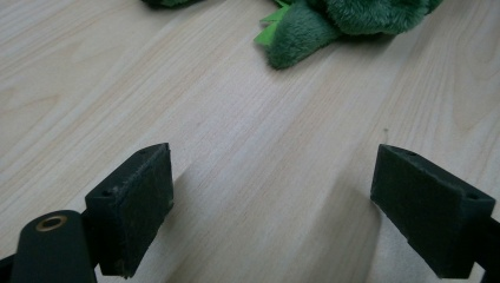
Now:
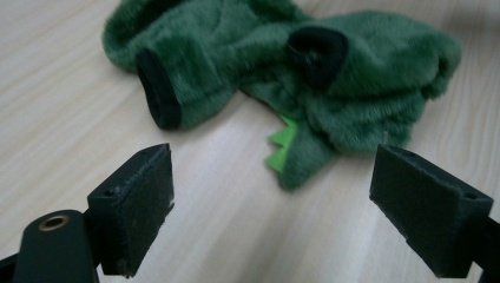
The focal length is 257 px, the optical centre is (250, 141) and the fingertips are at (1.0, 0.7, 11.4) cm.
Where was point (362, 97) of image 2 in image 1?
out of view
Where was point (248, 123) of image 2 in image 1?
[241, 8]
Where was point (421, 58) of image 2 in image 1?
out of view
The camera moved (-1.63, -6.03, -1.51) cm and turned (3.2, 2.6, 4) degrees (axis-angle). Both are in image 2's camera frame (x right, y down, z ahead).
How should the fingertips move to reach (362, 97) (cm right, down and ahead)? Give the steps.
In image 1: out of view, so can't triangulate
Depth: about 14.1 cm
Right of the camera = (x - centre x) * depth / focal length = (362 - 250) * 14.1 / 257 = 6.1 cm
Down from the camera = (y - centre y) * depth / focal length = (97 - 141) * 14.1 / 257 = -2.4 cm
From the fingertips = (right, down, depth) - fingertips = (6.1, -2.4, 14.1) - (1.0, 0.7, 11.4) = (5.1, -3.1, 2.7) cm
Would closing now pinch that exact spot? no
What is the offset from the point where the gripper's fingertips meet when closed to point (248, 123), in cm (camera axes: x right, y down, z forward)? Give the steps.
In image 1: (241, 8)
Lens distortion: small
Corrected for the turn = (241, 8) rotated by (-3.2, -2.6, -4) degrees = (221, 27)
Parallax in y = 27 - 123 = -96 px
Pixels from centre = 27 - 141 = -114 px
Depth = (focal length * move down - pixels from centre * move ahead) / parallax = (257 * (-6.03) - (-114) * (-1.51)) / (-96) = (-1549.71 - 172.14) / (-96) = -1721.85 / (-96) = 17.9 cm
Right of the camera = (x - centre x) * depth / focal length = (248 - 250) * 17.9 / 257 = -0.1 cm
Down from the camera = (y - centre y) * depth / focal length = (123 - 141) * 17.9 / 257 = -1.3 cm
From the fingertips = (right, down, depth) - fingertips = (-0.1, -1.3, 17.9) - (1.0, 0.7, 11.4) = (-1.1, -2.0, 6.5) cm
Would closing now pinch that exact spot? no
